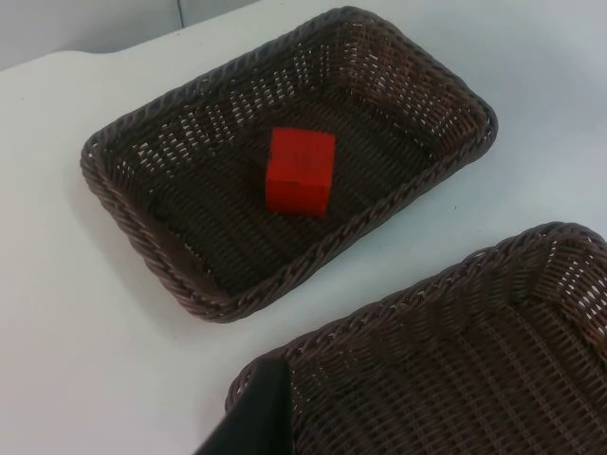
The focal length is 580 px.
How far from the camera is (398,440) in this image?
0.396 metres

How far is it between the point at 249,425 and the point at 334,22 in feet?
1.600

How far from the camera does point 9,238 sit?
472 millimetres

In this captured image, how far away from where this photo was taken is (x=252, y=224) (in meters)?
0.470

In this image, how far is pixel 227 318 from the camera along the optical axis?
1.229 ft

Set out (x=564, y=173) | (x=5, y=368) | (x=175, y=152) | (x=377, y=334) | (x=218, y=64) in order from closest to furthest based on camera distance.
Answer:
1. (x=377, y=334)
2. (x=5, y=368)
3. (x=175, y=152)
4. (x=564, y=173)
5. (x=218, y=64)

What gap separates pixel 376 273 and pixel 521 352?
0.122m

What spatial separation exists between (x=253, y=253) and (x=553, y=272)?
0.226 metres

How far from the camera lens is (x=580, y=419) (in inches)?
4.65

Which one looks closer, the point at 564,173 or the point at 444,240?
the point at 444,240

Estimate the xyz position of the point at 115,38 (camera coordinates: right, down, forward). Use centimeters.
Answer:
(-20.0, -20.8, 60.9)

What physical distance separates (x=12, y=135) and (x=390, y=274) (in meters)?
0.356

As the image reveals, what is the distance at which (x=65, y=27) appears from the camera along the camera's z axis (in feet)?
1.872

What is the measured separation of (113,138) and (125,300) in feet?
0.406

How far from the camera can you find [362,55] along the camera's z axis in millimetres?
532

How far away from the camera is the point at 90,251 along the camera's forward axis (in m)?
0.469

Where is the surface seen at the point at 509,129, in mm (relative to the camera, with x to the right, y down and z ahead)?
(192, -103, 556)

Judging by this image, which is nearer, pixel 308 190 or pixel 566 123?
pixel 308 190

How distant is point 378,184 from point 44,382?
0.300 meters

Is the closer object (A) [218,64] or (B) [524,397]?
(B) [524,397]

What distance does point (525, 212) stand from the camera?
508 millimetres

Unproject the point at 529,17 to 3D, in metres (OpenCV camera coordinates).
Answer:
(0.242, -0.240, 0.640)

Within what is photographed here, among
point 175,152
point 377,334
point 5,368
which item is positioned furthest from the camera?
point 175,152
